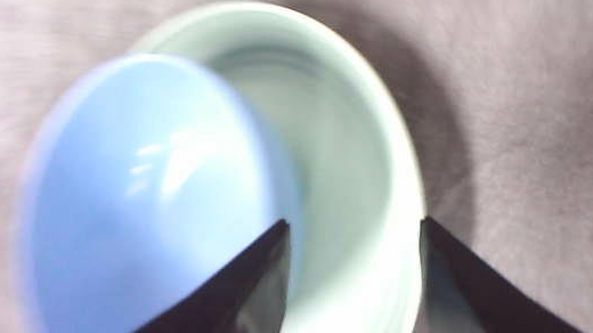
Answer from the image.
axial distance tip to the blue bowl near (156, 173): 0.11 m.
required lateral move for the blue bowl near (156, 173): Left.
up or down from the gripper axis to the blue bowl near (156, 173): Down.
